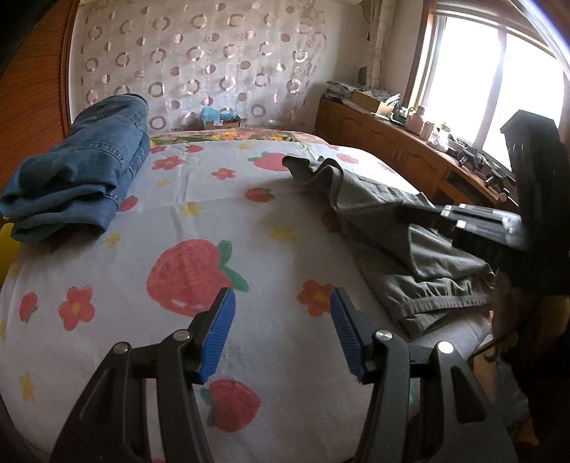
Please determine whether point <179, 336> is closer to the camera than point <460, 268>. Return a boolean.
True
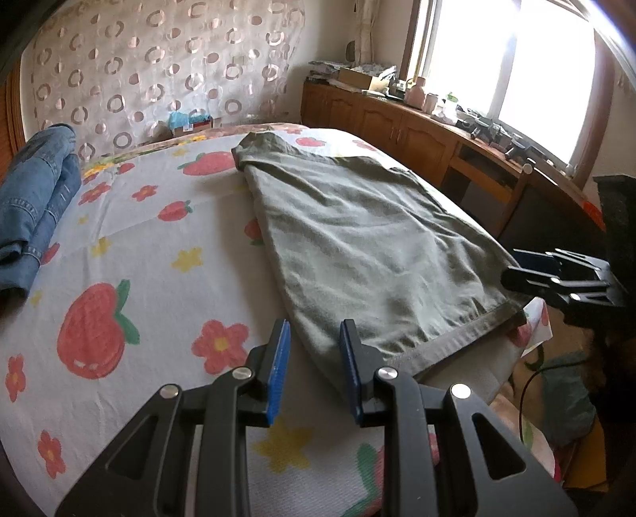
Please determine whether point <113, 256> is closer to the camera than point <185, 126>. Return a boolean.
True
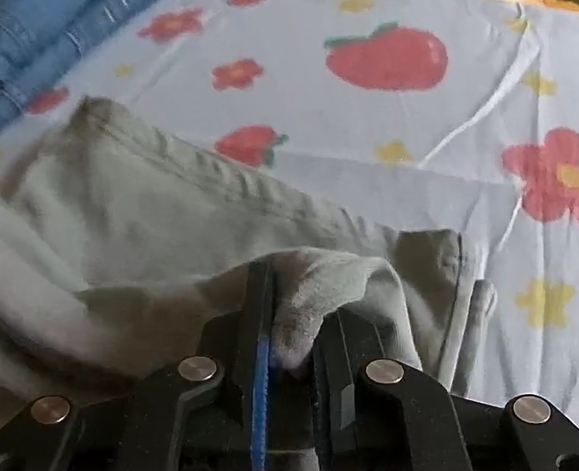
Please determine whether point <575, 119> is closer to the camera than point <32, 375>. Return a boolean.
False
